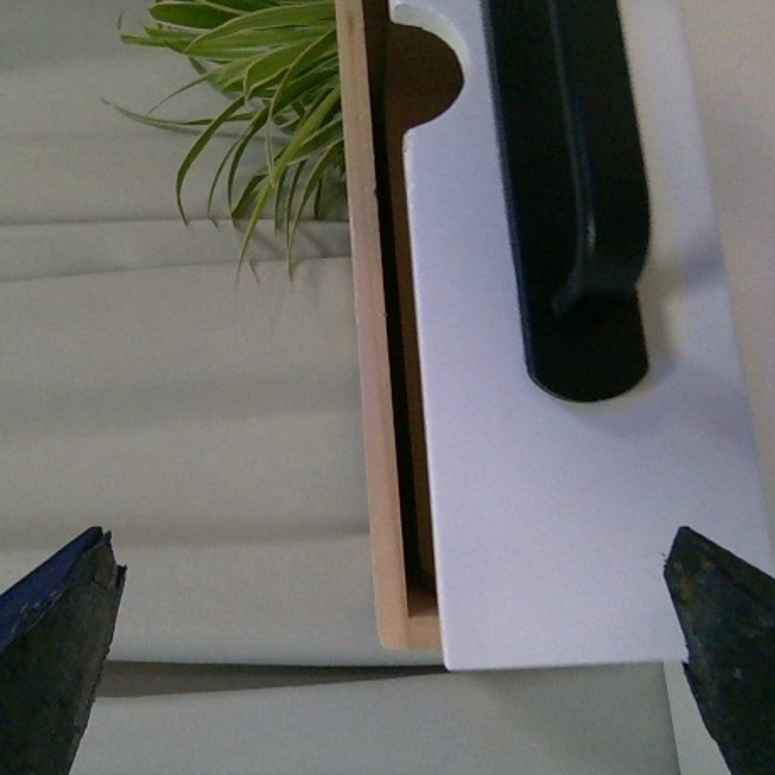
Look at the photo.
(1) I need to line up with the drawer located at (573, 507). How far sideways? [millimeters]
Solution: Approximately 50 millimeters right.
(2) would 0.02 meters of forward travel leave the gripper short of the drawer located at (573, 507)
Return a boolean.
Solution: true
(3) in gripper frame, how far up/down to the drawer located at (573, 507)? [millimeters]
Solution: Move 32 millimeters down.
